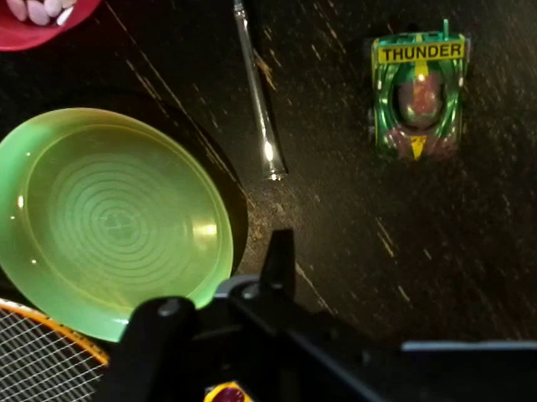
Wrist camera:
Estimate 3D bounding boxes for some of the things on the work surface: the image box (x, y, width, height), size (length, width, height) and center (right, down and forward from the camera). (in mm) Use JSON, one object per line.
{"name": "green toy car", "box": [371, 20, 99, 140], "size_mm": [74, 52, 49], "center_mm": [88, -63, 265]}

